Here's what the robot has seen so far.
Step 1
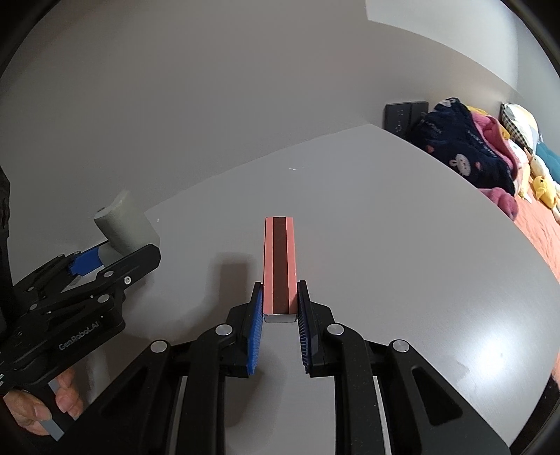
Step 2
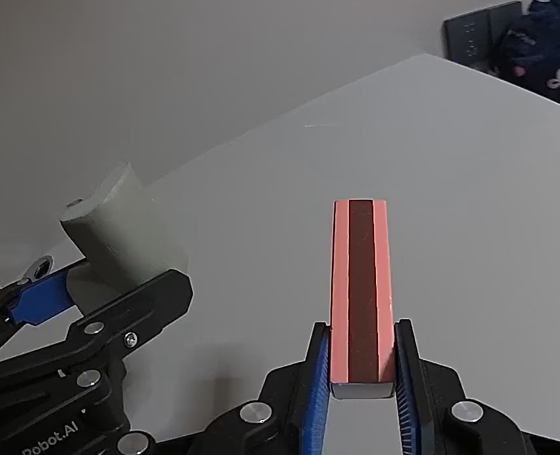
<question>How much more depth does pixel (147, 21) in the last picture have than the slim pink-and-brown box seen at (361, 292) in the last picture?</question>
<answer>253 millimeters</answer>
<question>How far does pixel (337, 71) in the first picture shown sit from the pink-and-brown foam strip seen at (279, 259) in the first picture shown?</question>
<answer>314 millimeters</answer>
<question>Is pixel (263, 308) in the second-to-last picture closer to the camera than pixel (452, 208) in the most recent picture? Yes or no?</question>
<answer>Yes</answer>
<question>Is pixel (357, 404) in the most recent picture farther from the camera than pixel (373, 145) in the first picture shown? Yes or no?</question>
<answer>No</answer>
